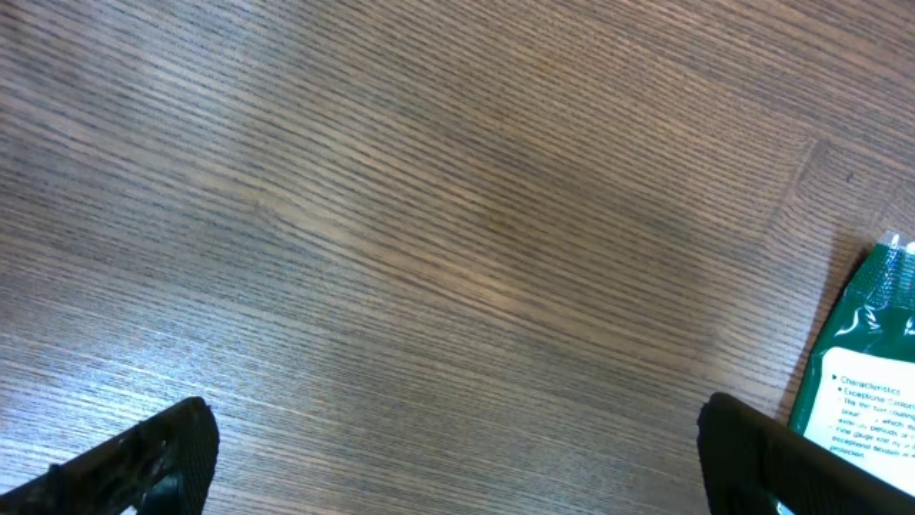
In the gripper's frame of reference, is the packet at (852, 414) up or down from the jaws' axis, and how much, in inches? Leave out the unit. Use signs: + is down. +2.5
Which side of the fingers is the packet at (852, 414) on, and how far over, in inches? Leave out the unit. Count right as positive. +6.2
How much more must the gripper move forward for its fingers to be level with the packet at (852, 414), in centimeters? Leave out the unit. 6.6
